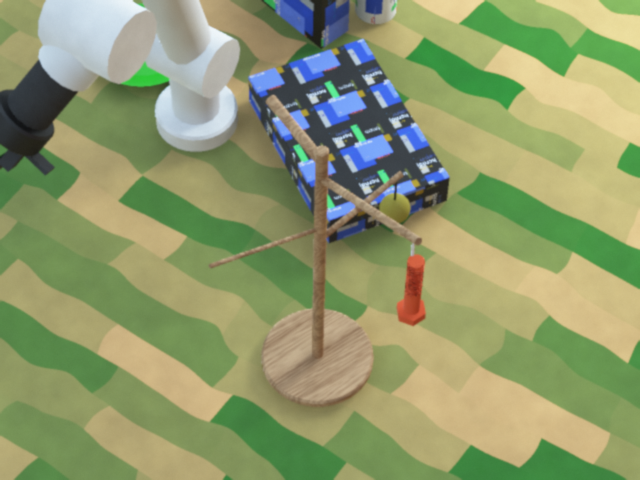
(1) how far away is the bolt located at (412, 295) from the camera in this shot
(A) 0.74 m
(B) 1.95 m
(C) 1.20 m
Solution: B
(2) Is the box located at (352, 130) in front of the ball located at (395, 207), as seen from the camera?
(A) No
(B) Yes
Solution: A
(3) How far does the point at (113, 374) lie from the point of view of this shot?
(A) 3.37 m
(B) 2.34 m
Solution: B
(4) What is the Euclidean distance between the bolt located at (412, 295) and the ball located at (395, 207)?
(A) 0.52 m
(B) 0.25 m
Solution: B
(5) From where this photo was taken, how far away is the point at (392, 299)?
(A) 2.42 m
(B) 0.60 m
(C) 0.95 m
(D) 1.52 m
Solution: A
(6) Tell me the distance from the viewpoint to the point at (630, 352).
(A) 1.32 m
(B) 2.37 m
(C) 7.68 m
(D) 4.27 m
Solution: B
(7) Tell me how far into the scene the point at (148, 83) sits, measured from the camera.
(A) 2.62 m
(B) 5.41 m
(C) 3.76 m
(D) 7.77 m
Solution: A
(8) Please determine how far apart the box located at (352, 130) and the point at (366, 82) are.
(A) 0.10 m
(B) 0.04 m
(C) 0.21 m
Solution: A
